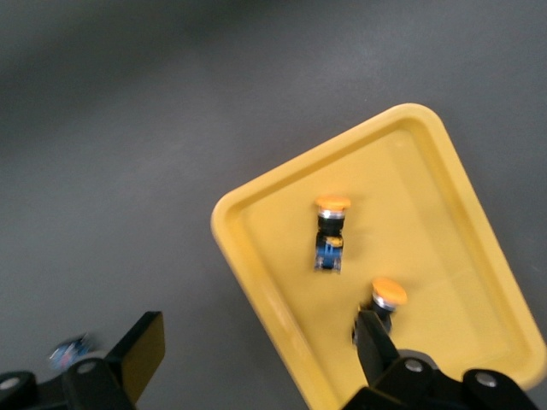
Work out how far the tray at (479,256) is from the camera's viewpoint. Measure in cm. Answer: 35.7 cm
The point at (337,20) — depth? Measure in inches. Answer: 13.7 in
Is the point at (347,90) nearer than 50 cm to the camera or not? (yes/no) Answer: yes
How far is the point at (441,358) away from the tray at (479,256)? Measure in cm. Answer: 13.2 cm
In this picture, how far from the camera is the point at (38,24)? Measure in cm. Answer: 39.6 cm
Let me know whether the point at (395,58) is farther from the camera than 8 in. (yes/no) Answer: yes
